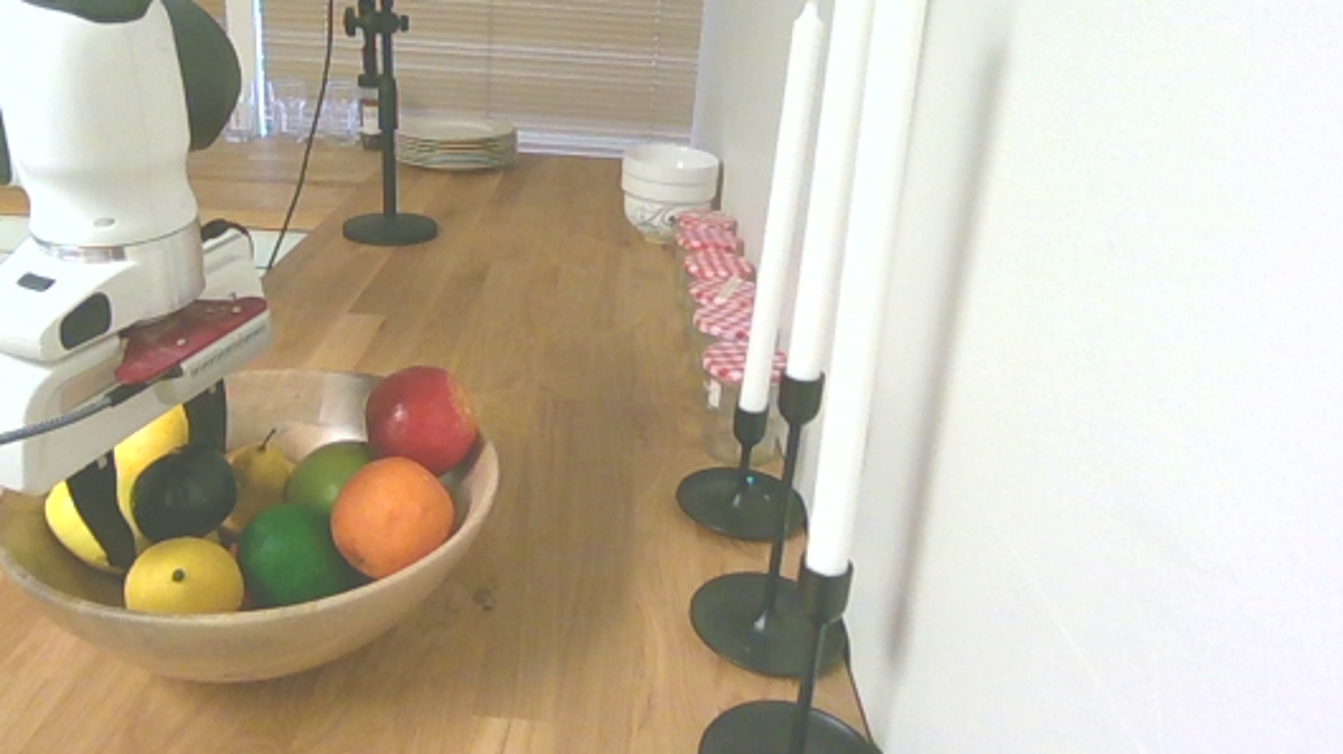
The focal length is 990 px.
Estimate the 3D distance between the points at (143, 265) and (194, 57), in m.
0.15
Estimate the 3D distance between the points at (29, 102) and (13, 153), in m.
0.05
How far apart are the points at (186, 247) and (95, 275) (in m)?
0.05
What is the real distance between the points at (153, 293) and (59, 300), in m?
0.05
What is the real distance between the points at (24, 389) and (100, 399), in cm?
5.7
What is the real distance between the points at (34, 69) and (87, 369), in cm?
16.2
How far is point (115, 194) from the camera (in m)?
0.51
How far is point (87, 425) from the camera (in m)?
0.55
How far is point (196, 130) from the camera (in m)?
0.63
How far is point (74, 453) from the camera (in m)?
0.54
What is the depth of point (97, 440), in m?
0.56
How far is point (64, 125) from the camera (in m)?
0.49
